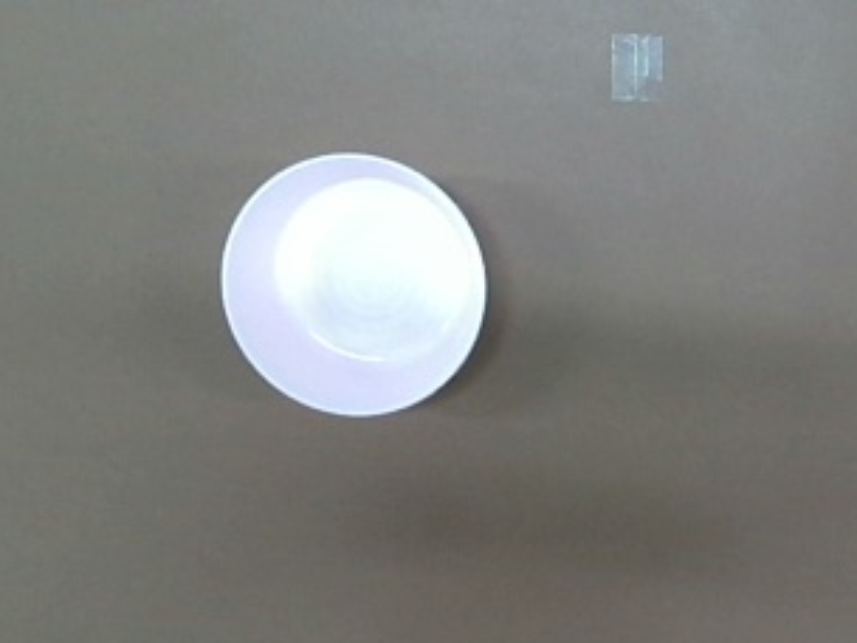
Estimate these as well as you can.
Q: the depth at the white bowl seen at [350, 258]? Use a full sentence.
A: In this image, the depth of the white bowl seen at [350, 258] is roughly 53.4 centimeters.
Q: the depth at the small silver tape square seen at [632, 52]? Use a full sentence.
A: In this image, the depth of the small silver tape square seen at [632, 52] is roughly 51.1 centimeters.
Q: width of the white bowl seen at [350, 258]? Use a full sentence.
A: The white bowl seen at [350, 258] has a width of 12.4 centimeters.
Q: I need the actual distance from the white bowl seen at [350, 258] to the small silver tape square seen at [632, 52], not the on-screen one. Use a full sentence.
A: The small silver tape square seen at [632, 52] lies at a distance from the white bowl seen at [350, 258] of about 16.8 centimeters.
